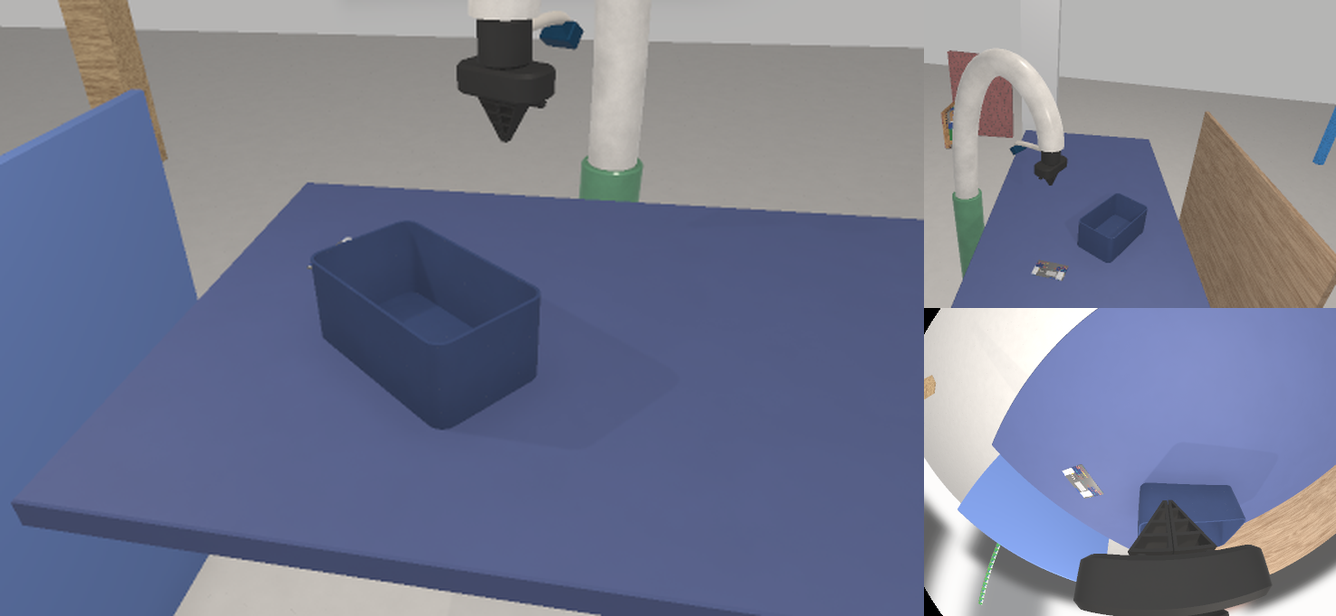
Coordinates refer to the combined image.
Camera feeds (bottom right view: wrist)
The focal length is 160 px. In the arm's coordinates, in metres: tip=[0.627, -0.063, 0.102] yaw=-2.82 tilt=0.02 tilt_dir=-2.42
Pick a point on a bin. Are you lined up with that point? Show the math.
Bin: at (1196, 506)
Where the gripper would land: (1157, 423)
Error right in the image ~ 0.065 m
Error up in the image ~ -0.131 m
Image right, in the arm's axes = (cos(yaw), sin(yaw)) = (cos(-2.82), sin(-2.82)) = (-0.949, -0.316)
Image up, in the arm's axes = (-sin(yaw), cos(yaw)) = (0.316, -0.949)
Move = error right * image right + error up * image up = 0.065 * (-0.949, -0.316) + (-0.131) * (0.316, -0.949) = (-0.103, 0.104) m
New position = tip + move = (0.627, -0.063) + (-0.103, 0.104) = (0.524, 0.041) m
Length of the move = sqrt((-0.103)**2 + 0.104**2) = 0.146 m
Lined up (within 0.02 m)? 0.146 >= 0.02, so no
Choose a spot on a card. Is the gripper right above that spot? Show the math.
Card: at (1083, 481)
Where the gripper would land: (1157, 423)
Error right in the image ~ -0.150 m
Error up in the image ~ -0.115 m
Image right, in the arm's axes = (cos(yaw), sin(yaw)) = (cos(-2.82), sin(-2.82)) = (-0.949, -0.316)
Image up, in the arm's axes = (-sin(yaw), cos(yaw)) = (0.316, -0.949)
Move = error right * image right + error up * image up = -0.150 * (-0.949, -0.316) + (-0.115) * (0.316, -0.949) = (0.106, 0.157) m
New position = tip + move = (0.627, -0.063) + (0.106, 0.157) = (0.733, 0.094) m
Length of the move = sqrt(0.106**2 + 0.157**2) = 0.189 m
Lined up (within 0.02 m)? 0.189 >= 0.02, so no
